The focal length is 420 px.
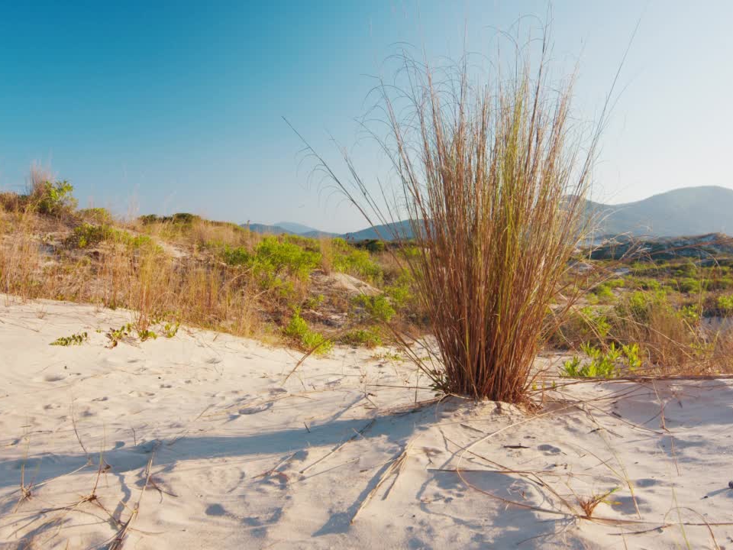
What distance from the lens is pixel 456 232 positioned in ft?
6.20

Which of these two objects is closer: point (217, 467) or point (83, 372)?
point (217, 467)

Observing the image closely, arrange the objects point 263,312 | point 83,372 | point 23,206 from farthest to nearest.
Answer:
point 23,206, point 263,312, point 83,372

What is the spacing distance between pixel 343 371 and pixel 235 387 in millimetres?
1034

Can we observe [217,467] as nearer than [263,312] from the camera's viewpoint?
Yes

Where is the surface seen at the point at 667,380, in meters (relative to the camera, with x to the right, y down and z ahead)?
(1.68, 0.58, 2.24)

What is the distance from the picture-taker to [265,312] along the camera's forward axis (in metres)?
6.37

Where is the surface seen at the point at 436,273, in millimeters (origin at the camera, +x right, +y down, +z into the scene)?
(342, -10, 2021)

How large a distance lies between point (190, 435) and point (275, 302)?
463 cm

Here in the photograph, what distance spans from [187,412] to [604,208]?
2.52 meters

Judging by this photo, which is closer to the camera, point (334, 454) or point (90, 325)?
point (334, 454)

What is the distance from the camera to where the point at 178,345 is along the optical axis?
3.85 m

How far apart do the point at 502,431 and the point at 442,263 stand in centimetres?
79

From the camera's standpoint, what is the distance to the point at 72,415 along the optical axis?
7.61ft

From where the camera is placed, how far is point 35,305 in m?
4.14

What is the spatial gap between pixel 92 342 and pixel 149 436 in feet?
6.13

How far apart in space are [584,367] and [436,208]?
159 cm

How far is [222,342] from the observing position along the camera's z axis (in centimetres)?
423

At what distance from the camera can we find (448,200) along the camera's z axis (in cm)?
192

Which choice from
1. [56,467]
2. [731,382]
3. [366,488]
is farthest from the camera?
[731,382]

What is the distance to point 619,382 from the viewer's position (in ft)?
7.67

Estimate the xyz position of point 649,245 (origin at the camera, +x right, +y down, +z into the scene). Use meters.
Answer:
(1.57, -0.16, 2.24)

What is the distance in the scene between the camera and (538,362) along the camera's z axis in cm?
375
